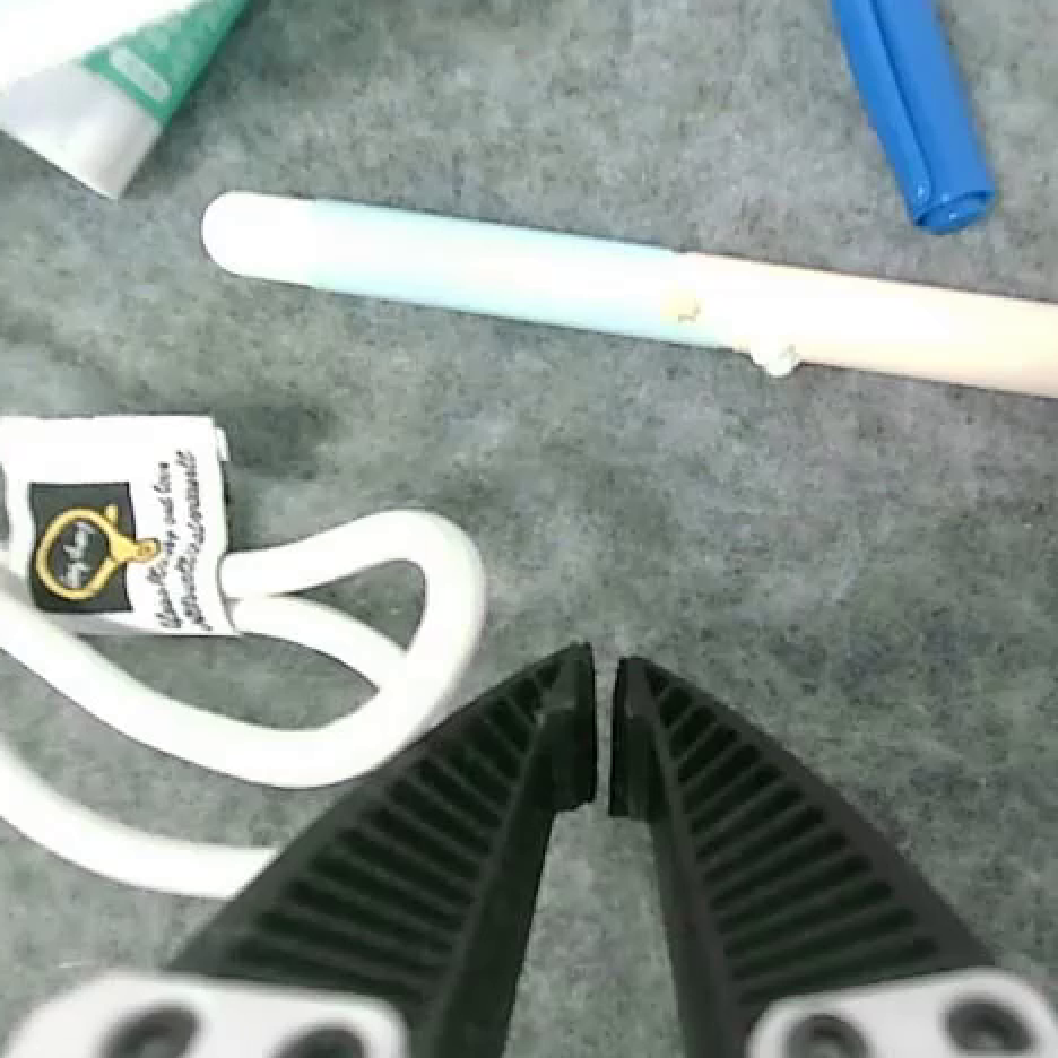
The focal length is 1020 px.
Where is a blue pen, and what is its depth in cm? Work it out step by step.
Pixel: (914, 98)
Edge pixels: (865, 110), (960, 79)
Span in the image = sqrt((960 - 865)**2 + (110 - 79)**2) = 100 px
Actual span ~ 1.3 cm
Distance = focal length * actual span / span in the image = 1020 * 1.3 / 100 = 13.3 cm
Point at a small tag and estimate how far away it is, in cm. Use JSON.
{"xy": [120, 557], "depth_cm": 14.2}
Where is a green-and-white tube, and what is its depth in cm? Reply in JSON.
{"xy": [120, 75], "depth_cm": 13.8}
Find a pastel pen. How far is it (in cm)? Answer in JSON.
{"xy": [729, 310], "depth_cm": 13.7}
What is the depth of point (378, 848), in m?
0.094
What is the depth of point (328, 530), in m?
0.146
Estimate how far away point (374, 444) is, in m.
0.148
